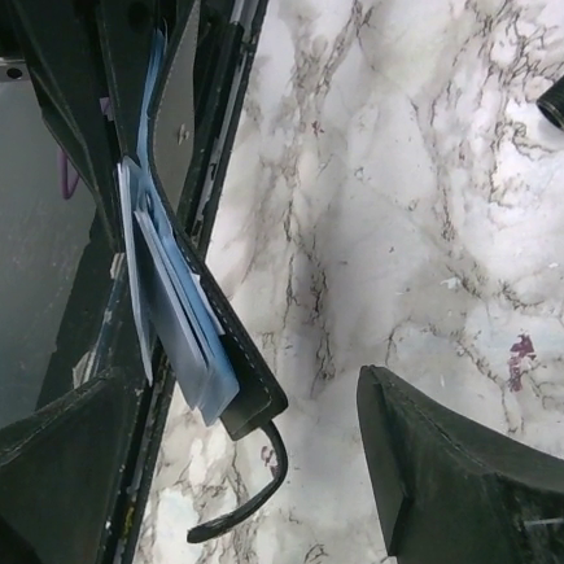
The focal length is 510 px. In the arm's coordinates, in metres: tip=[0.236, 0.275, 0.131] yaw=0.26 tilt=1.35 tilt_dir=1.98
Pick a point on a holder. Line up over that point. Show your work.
Holder: at (240, 350)
Spot straight below the gripper: (243, 381)
Offset right in the image ≈ 0.004 m
Offset up in the image ≈ 0.005 m
Image right, in the arm's axes = (cos(yaw), sin(yaw)) = (cos(0.26), sin(0.26)) = (0.966, 0.257)
Image up, in the arm's axes = (-sin(yaw), cos(yaw)) = (-0.257, 0.966)
Move = offset right · image right + offset up · image up = 0.004 · (0.966, 0.257) + 0.005 · (-0.257, 0.966) = (0.003, 0.006) m
New position = tip + move = (0.236, 0.275) + (0.003, 0.006) = (0.239, 0.281) m
Distance to move = √(0.003² + 0.006²) = 0.007 m
Already lined up (within 0.02 m)? 0.007 < 0.02, so yes
